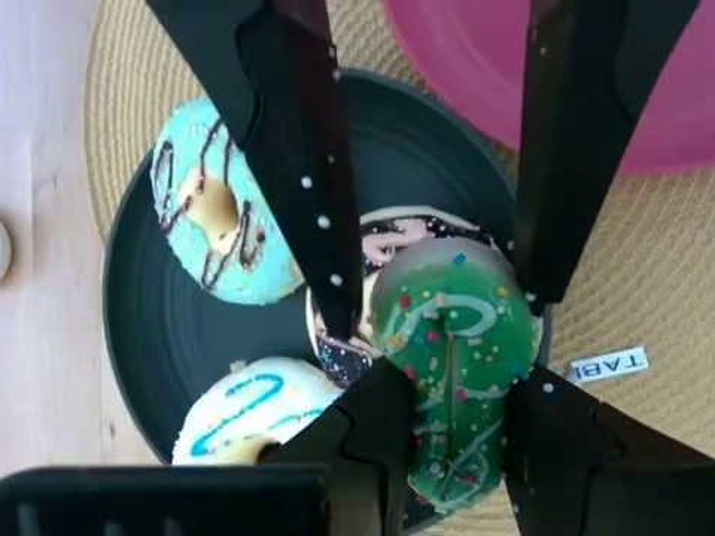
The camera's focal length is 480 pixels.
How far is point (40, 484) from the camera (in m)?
0.035
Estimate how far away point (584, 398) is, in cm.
7.6
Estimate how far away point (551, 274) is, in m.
0.076
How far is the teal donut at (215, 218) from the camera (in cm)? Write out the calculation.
Real size ≈ 7.8 cm
Edge pixels: (168, 122), (257, 304)
Size in pixels = √((257 − 168)² + (304 − 122)²) = 203 px
Depth = focal length × real size / size in pixels = 480 × 7.8 / 203 = 18.4 cm
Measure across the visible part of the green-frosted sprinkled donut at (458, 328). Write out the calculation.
Real size ≈ 4.8 cm
Edge pixels: (435, 240), (495, 487)
Size in pixels = √((495 − 435)² + (487 − 240)²) = 254 px
